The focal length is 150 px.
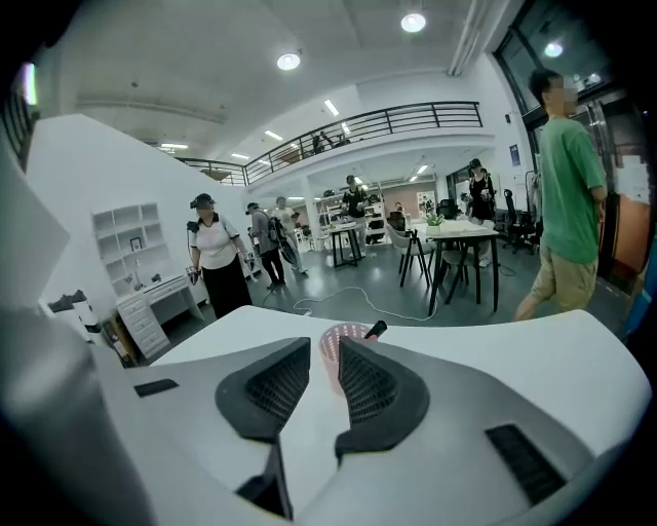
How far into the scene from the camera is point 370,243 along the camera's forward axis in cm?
456.1

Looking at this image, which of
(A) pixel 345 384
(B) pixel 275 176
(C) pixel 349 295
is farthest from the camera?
(B) pixel 275 176

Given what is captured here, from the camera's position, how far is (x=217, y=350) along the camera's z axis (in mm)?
352

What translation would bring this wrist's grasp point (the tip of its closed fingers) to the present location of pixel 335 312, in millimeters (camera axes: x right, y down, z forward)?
(115, 541, 1597)

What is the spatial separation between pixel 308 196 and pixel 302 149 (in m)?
1.555

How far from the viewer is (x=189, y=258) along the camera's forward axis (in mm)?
2138

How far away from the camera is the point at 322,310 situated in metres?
1.781

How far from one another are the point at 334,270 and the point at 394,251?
5.159 ft

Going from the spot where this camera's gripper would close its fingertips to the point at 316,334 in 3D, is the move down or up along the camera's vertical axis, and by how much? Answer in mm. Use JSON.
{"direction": "down", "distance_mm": 140}

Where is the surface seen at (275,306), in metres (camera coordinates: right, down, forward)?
(-0.696, 0.646, 2.062)

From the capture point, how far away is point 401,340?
301 mm

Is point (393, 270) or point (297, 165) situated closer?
point (393, 270)

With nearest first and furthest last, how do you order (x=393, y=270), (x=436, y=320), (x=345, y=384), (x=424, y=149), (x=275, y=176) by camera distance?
(x=345, y=384) < (x=436, y=320) < (x=393, y=270) < (x=424, y=149) < (x=275, y=176)

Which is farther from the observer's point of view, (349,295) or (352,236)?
(352,236)

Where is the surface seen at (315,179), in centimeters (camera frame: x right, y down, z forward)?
(-31.0, -252.7, 451.4)

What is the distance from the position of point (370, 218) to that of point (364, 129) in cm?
254.4

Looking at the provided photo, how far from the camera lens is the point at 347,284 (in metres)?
2.326

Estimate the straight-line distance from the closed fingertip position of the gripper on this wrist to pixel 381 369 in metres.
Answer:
0.056

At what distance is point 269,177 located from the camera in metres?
4.417

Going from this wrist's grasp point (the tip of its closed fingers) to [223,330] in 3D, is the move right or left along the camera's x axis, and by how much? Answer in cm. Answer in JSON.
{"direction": "left", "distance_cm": 33.9}

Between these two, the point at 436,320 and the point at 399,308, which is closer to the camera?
the point at 436,320

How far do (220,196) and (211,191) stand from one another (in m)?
0.248

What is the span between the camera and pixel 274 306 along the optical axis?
206.9 centimetres

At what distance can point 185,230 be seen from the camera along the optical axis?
2.089m

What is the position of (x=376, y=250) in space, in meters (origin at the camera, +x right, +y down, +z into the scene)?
(1.267, -0.256, 3.776)

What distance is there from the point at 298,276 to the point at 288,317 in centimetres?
257.7

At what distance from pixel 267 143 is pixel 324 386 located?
20.835ft
